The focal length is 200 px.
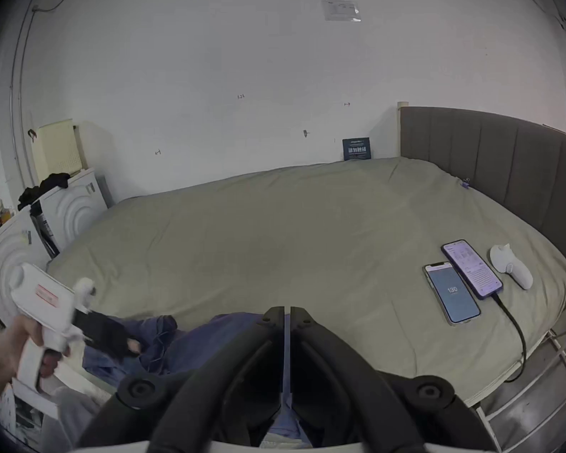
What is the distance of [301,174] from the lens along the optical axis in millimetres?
957

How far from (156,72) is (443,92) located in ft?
6.31

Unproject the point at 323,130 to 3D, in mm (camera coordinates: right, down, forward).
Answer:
(239, -570, 1098)

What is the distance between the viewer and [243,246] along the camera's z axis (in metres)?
0.50

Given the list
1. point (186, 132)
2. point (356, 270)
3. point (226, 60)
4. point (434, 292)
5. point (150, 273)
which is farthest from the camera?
point (186, 132)

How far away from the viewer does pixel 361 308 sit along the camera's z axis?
30.5 cm

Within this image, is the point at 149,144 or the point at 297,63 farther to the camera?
the point at 149,144

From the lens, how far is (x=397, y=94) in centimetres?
95.1

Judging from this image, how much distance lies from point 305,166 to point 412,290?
2.997 ft

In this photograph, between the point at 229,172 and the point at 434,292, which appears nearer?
the point at 434,292

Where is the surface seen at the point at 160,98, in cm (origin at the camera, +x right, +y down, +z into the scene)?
(-79.4, -80.4, 97.3)

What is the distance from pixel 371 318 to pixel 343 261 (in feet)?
0.47

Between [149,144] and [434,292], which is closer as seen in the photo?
[434,292]

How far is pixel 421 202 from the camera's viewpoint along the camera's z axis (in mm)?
523

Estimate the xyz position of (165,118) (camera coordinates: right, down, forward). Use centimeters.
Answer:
(-75.9, -68.3, 104.1)

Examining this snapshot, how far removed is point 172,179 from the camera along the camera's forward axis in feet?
4.08

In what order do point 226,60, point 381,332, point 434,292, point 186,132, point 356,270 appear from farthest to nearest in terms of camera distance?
point 186,132, point 226,60, point 356,270, point 434,292, point 381,332

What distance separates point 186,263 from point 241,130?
91.2cm

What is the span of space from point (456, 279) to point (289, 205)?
0.52 meters

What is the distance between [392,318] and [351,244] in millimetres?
204

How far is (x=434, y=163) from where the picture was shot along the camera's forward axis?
2.364ft

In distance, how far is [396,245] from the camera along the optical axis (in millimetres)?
410

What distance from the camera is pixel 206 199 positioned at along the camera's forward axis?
0.86 m
